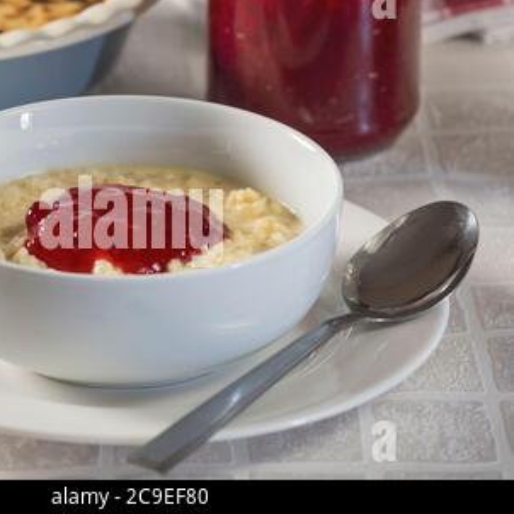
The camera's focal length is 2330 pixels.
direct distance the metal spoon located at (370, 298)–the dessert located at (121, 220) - 8 cm
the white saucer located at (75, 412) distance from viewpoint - 65 cm
